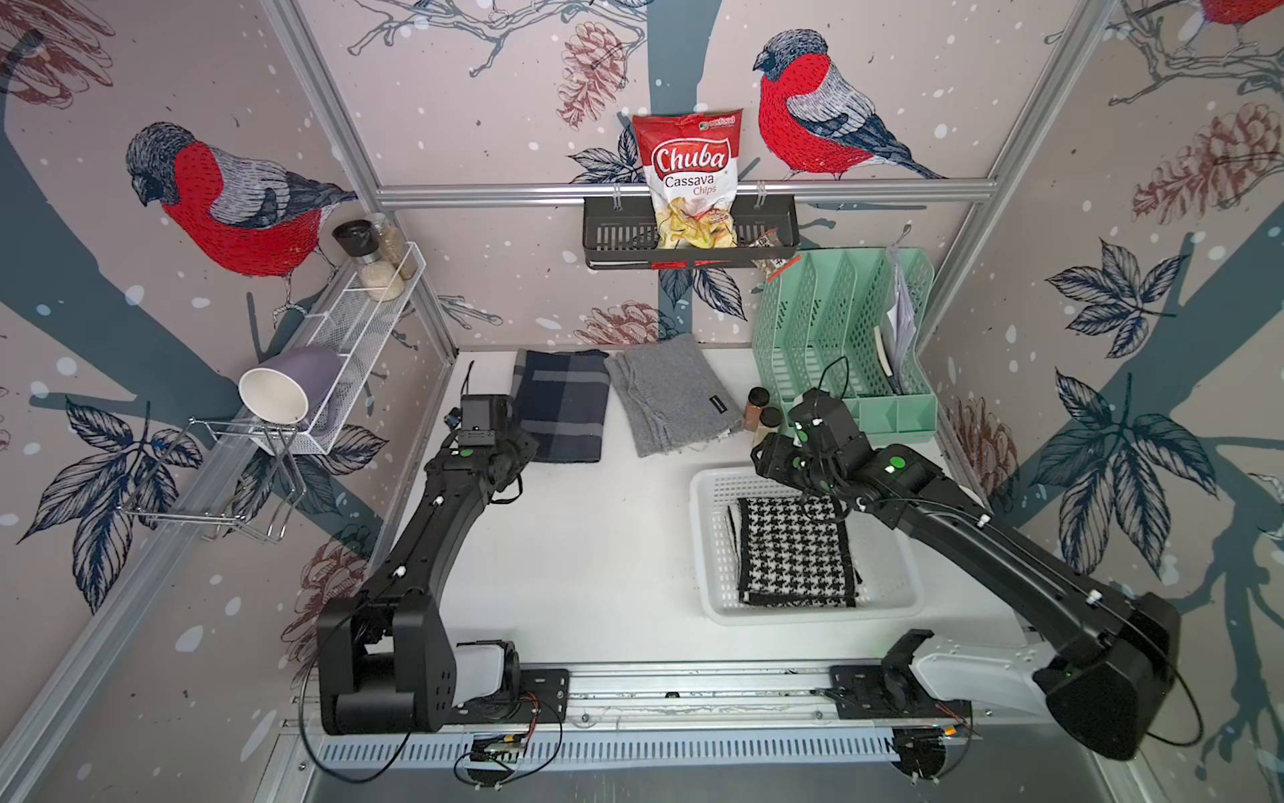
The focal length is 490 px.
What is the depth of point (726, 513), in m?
0.899
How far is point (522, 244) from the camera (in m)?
1.082
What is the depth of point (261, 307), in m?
0.718
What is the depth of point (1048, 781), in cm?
68.7
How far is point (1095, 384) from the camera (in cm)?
75.4
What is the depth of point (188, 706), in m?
0.596
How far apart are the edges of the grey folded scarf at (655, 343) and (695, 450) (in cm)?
29.9
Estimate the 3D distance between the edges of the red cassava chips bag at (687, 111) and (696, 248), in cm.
22.0
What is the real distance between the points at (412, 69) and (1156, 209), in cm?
112.1
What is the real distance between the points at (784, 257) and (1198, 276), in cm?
54.5
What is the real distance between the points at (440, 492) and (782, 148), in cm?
84.0
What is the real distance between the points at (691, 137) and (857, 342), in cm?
64.4
